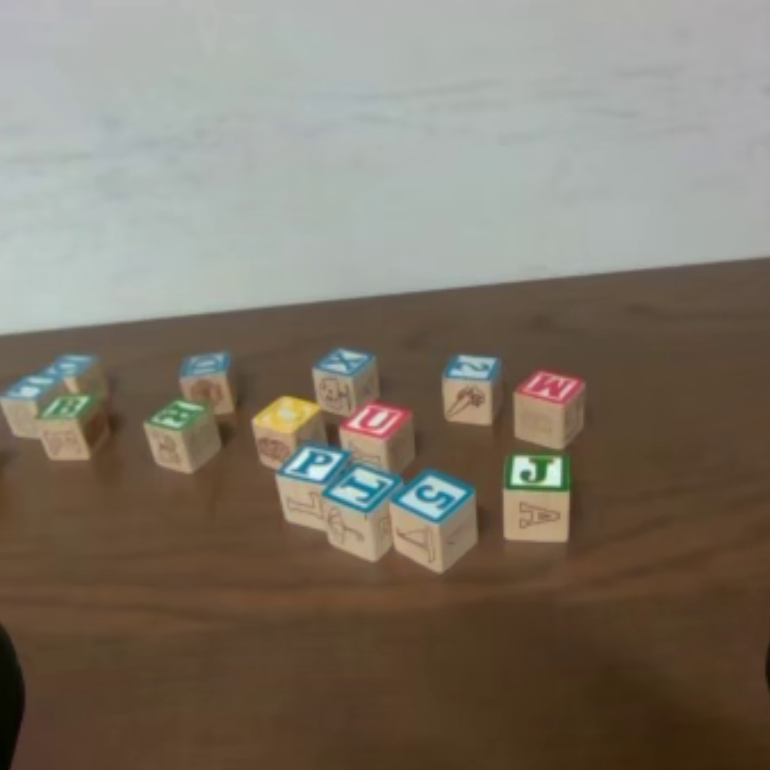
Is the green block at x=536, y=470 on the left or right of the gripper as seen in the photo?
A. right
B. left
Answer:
A. right
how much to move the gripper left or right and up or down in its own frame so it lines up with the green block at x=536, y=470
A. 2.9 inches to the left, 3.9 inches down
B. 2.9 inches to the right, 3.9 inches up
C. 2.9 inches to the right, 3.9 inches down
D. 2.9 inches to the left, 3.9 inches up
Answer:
C. 2.9 inches to the right, 3.9 inches down
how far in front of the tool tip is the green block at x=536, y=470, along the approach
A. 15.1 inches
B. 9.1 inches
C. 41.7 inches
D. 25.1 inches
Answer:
B. 9.1 inches
